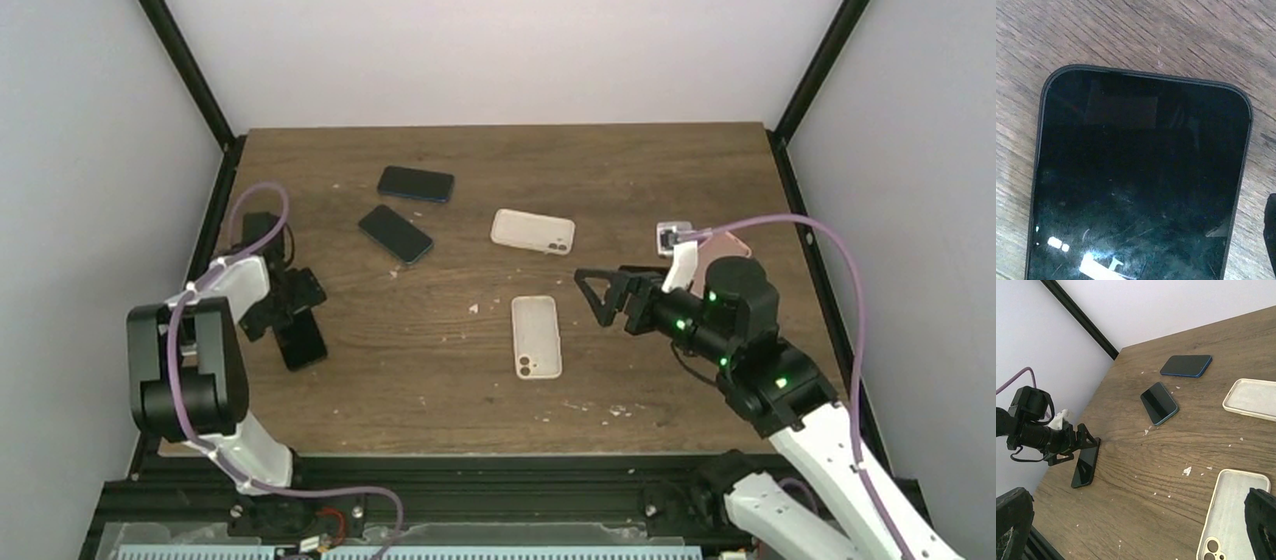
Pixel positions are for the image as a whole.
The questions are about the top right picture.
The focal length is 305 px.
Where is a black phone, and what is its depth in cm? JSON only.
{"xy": [1136, 180], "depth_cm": 10.5}
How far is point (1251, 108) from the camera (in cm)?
10.1
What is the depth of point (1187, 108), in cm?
10.1
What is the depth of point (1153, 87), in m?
0.100
